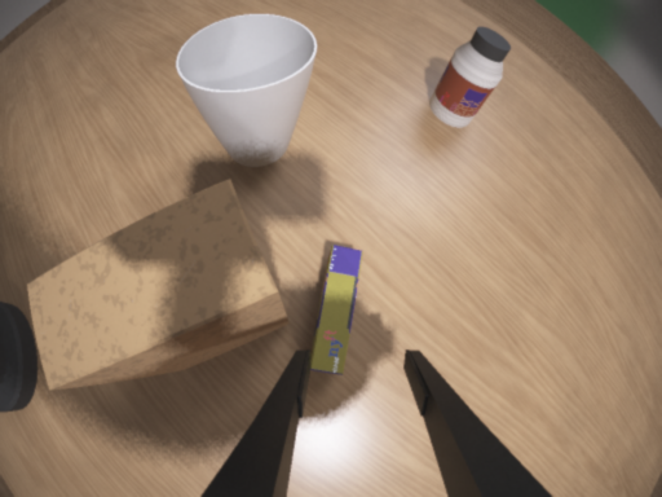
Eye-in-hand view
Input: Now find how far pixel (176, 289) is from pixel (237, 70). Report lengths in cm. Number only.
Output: 17.7
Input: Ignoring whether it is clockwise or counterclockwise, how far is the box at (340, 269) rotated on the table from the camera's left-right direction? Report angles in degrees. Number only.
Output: 80
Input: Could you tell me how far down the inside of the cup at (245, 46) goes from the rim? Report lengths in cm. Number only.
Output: 8.0
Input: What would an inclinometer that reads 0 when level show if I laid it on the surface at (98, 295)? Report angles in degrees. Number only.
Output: 0
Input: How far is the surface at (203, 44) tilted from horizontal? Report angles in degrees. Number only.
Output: 85
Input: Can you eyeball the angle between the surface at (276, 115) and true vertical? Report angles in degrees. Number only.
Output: 8
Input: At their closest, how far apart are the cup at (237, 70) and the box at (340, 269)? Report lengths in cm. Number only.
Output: 7.3
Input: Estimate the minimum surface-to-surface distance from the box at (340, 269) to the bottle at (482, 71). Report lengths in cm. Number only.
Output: 15.6
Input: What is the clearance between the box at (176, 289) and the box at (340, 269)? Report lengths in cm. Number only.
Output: 1.5
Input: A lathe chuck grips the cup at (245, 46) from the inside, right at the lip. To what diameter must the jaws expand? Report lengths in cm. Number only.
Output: 7.4
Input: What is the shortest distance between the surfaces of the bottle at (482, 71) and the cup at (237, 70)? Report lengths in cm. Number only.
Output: 12.0
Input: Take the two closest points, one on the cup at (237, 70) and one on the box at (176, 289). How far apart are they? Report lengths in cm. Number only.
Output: 6.6
